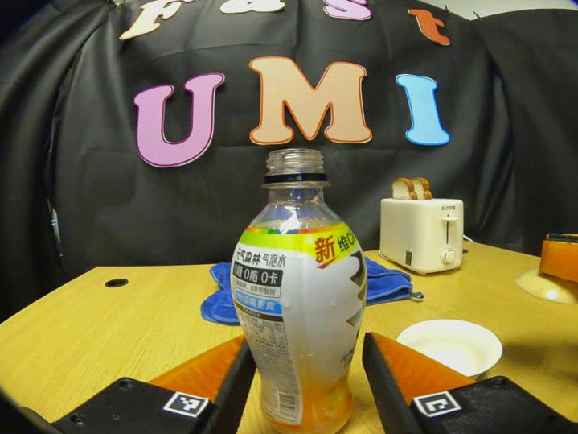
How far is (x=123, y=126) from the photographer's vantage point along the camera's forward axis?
587mm

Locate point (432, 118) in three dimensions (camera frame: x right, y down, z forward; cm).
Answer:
(46.2, -37.4, 69.5)

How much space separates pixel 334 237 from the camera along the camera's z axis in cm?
10.2

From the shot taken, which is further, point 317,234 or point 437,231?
point 437,231

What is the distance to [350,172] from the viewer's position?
70.6 centimetres

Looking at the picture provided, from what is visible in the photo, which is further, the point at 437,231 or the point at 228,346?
the point at 437,231

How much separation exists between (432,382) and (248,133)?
27.39 inches

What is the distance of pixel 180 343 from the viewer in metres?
0.256

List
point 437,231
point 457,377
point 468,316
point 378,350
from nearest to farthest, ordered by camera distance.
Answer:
1. point 457,377
2. point 378,350
3. point 468,316
4. point 437,231

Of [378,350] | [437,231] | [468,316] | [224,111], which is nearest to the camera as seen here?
[378,350]

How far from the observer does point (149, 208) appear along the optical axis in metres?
0.632

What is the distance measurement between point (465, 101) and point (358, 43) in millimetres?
452

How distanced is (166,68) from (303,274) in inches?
32.72

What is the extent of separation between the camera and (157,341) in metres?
0.255

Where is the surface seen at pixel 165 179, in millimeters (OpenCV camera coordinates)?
(-336, -114, 634)

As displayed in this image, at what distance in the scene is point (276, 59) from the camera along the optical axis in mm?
631

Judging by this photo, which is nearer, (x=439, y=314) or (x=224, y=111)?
(x=439, y=314)

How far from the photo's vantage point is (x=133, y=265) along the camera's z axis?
2.079 feet

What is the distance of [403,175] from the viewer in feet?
2.331

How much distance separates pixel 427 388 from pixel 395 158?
74.6 cm

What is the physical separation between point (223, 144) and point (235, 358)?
0.637m

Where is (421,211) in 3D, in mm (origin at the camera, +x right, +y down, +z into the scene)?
(261, -14, 459)

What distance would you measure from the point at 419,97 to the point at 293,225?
2.790 ft
